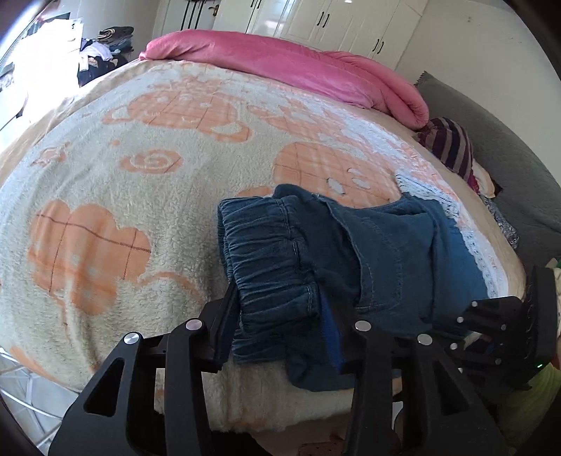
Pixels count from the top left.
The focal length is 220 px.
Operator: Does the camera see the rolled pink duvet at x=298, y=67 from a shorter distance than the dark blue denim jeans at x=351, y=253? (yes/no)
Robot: no
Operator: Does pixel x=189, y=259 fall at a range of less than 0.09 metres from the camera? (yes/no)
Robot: no
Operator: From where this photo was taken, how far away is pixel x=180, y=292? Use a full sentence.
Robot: The depth of pixel x=180, y=292 is 12.9 centimetres.
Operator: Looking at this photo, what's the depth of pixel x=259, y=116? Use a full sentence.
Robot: The distance between the lens and pixel x=259, y=116 is 35.8 centimetres.
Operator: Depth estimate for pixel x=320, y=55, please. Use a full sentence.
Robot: Pixel x=320, y=55 is at a depth of 90.8 centimetres.
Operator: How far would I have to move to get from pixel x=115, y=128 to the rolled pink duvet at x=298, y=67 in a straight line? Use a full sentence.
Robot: Measured point to point, pixel x=115, y=128 and the rolled pink duvet at x=298, y=67 are 73.4 centimetres apart.
